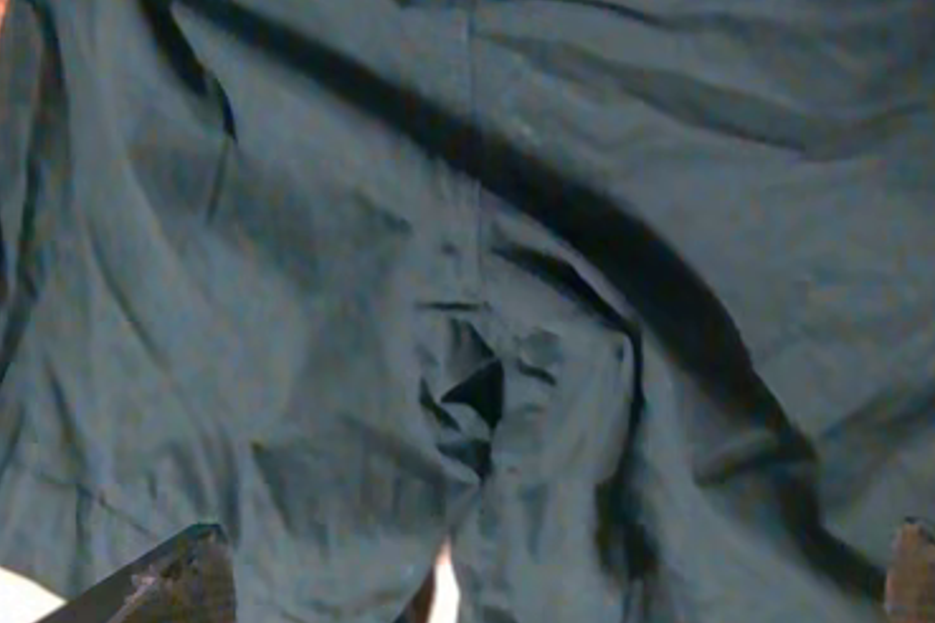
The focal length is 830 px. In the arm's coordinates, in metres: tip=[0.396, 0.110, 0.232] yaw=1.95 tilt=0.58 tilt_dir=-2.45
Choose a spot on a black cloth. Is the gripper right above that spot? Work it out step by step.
Black cloth: pixel (571, 229)
Going straight down, the gripper lands at: (678, 446)
Gap right in the image ≈ -0.042 m
Gap up in the image ≈ 0.089 m
Image right, in the arm's axes = (cos(yaw), sin(yaw)) = (cos(1.95), sin(1.95)) = (-0.370, 0.929)
Image up, in the arm's axes = (-sin(yaw), cos(yaw)) = (-0.929, -0.370)
Move = gap right × image right + gap up × image up = -0.042 × (-0.370, 0.929) + 0.089 × (-0.929, -0.370) = (-0.067, -0.072) m
New position = tip + move = (0.396, 0.110) + (-0.067, -0.072) = (0.329, 0.038) m
Length of the move = √((-0.067)² + (-0.072)²) = 0.098 m
Lined up (within 0.02 m)? 0.098 ≥ 0.02, so no
